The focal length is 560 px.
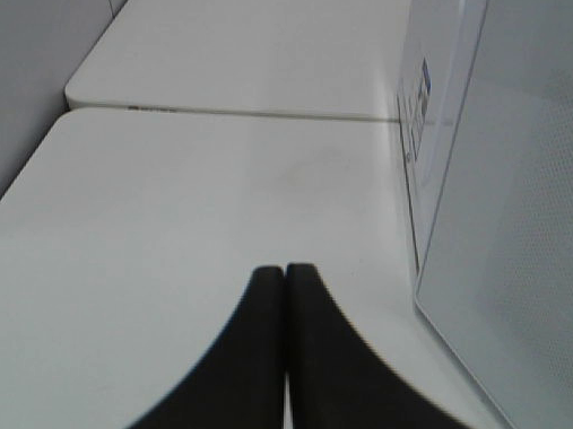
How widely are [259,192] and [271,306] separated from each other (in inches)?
14.58

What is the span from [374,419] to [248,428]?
0.015 m

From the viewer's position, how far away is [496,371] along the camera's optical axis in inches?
12.34

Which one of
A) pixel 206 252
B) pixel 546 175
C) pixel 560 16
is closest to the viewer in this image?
pixel 560 16

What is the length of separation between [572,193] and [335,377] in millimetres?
189

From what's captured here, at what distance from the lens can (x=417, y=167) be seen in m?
0.407

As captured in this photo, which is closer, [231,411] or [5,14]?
[231,411]

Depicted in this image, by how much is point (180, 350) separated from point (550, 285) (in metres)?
0.217

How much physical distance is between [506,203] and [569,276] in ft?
0.142

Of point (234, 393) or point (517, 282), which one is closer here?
point (234, 393)

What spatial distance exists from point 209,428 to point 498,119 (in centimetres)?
23.0

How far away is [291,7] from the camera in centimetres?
75.1

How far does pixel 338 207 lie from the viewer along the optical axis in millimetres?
453

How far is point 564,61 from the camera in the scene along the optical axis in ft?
0.706

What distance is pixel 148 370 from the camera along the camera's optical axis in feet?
1.126

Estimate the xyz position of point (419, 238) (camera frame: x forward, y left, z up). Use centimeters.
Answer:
(37.7, -9.0, -1.6)

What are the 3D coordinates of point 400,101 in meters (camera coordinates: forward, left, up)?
(0.526, -0.108, 0.108)

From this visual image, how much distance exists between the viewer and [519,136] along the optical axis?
24.8cm

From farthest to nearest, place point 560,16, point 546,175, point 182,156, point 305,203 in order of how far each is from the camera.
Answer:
point 182,156
point 305,203
point 546,175
point 560,16

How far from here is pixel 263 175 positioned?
484 millimetres

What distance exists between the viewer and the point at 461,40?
27.7 cm

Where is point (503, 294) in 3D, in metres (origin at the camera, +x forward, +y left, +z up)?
(0.287, -0.110, -0.040)

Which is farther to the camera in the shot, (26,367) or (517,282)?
(26,367)
